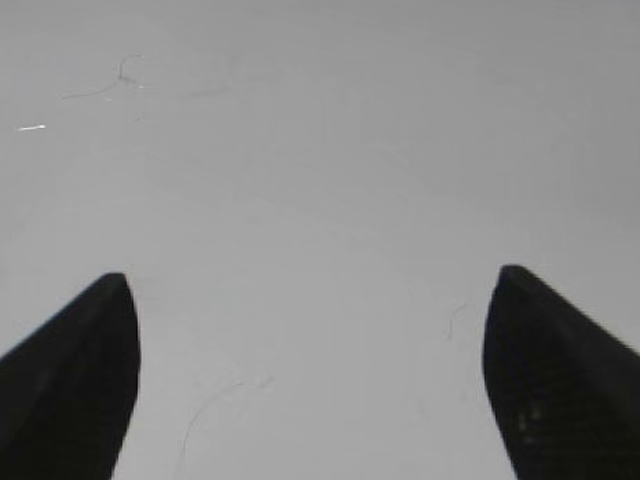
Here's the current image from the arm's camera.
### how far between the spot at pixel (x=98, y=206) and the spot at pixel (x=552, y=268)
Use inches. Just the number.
10.0

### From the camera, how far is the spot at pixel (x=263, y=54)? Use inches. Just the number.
18.0

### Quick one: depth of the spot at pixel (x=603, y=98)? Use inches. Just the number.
17.4

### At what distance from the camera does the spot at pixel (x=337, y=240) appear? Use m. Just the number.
0.377

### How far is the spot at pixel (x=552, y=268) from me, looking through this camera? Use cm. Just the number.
37.0

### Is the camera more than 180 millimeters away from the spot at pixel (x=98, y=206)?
yes

